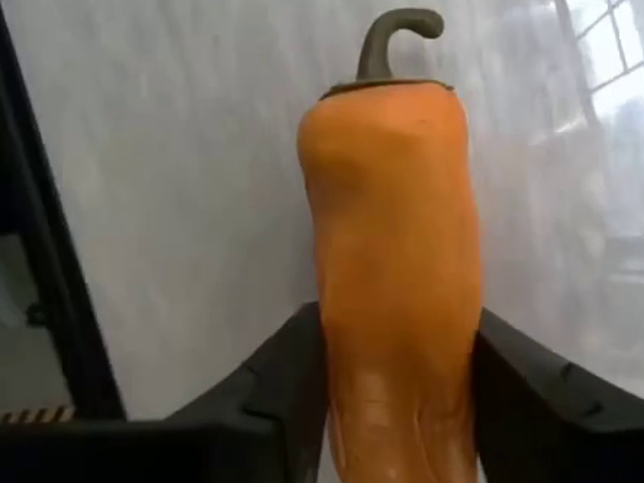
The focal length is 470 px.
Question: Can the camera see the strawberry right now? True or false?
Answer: False

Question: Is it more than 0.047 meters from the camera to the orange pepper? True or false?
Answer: True

